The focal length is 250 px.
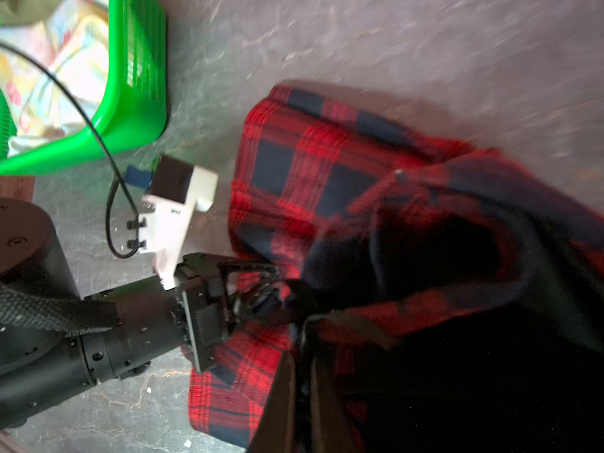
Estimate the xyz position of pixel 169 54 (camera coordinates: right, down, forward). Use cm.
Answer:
(-18.9, -23.0, 35.4)

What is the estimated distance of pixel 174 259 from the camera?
0.619 ft

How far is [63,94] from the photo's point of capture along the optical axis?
0.31 metres

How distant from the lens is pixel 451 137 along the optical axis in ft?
0.74

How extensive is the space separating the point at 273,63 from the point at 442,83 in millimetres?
183

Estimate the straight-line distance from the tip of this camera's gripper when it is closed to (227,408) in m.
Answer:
0.20

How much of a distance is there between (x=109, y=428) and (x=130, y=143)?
36.4cm

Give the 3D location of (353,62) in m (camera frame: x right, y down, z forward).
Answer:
(0.053, -0.158, 0.260)

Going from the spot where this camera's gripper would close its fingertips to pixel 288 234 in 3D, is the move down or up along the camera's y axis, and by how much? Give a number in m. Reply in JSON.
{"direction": "up", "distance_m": 0.041}

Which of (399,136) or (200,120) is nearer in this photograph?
(399,136)

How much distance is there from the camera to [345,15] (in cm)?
26.5

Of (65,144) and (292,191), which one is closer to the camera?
(292,191)

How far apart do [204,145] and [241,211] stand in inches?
4.83

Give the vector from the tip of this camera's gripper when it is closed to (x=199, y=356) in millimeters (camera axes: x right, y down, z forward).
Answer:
(-69, 37, 84)

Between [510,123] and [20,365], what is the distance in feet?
1.16

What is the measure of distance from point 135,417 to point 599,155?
541 millimetres

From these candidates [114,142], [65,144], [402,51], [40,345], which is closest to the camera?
[40,345]

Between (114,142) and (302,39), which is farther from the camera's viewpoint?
(114,142)

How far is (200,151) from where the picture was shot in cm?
32.4

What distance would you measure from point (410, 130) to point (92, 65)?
0.38 m

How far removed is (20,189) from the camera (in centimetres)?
47.4

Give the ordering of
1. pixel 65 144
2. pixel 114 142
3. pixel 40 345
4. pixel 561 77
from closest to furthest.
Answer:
pixel 40 345 < pixel 561 77 < pixel 65 144 < pixel 114 142

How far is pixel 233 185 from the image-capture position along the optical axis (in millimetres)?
261

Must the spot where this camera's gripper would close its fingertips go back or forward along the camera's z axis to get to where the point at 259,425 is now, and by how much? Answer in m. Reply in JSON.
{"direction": "back", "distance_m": 0.030}

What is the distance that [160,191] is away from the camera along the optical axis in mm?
184

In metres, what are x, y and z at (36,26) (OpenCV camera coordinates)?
(-0.377, -0.265, 0.347)

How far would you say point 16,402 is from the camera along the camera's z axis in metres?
0.14
